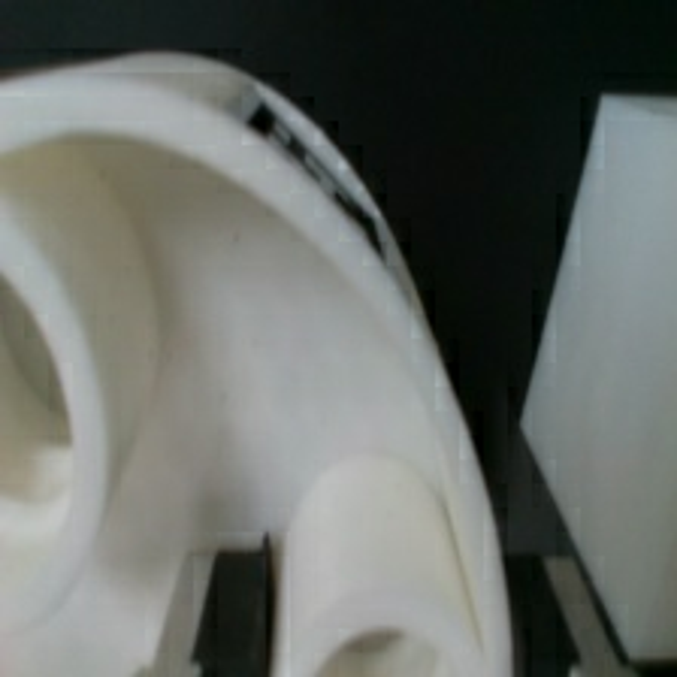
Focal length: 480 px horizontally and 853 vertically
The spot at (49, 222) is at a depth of 0.05 m.
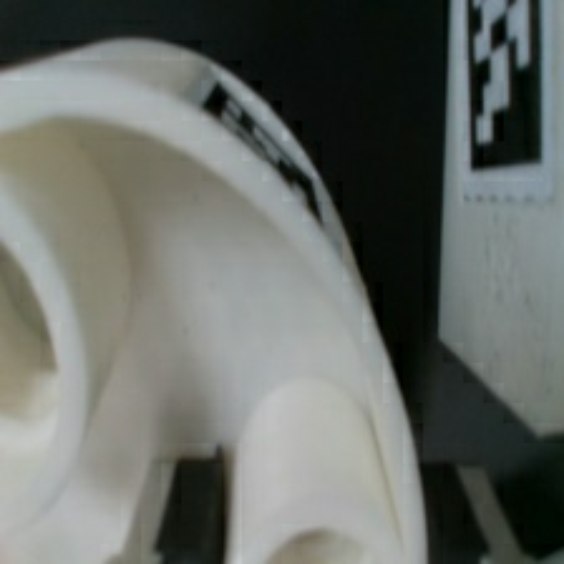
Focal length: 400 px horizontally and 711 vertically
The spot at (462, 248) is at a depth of 0.08 m.
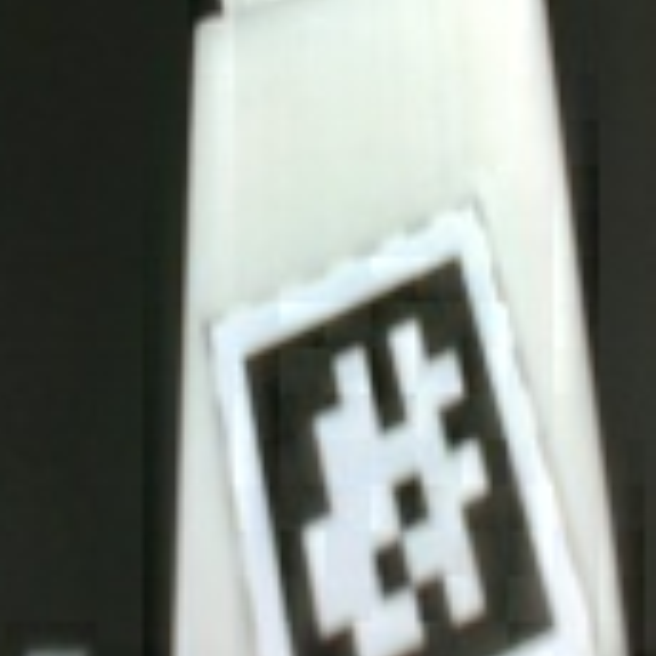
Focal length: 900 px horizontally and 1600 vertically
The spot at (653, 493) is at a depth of 0.18 m.
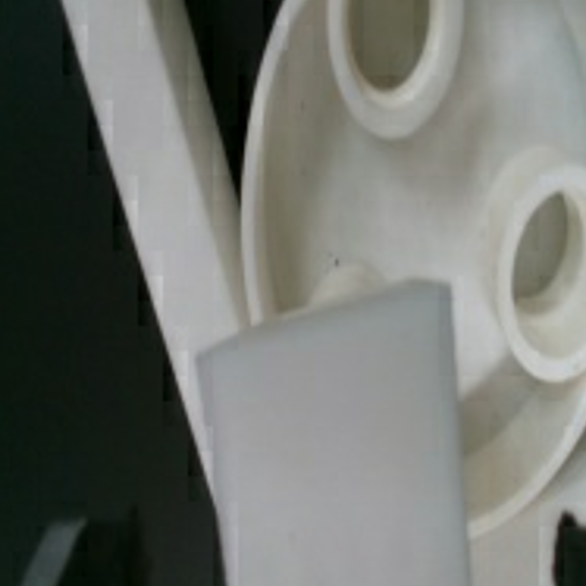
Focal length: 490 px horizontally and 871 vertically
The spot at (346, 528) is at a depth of 0.08 m.
